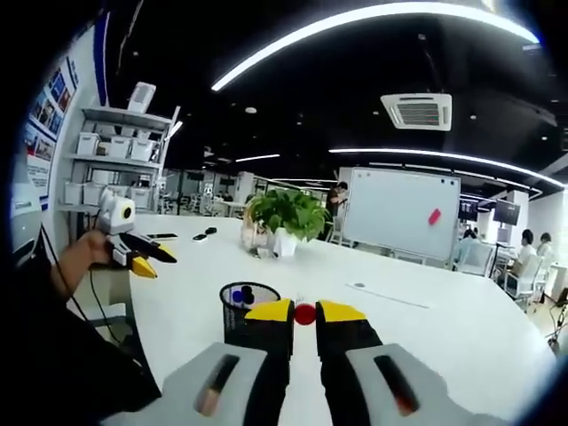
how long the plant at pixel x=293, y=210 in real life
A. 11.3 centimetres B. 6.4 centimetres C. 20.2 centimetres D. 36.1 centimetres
D.

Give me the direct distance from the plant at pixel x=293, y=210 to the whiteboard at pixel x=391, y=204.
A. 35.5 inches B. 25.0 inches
A.

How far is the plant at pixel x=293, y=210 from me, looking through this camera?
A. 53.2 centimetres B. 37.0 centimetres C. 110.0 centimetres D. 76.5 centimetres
D.

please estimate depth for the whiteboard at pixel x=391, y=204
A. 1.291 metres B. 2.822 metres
A.

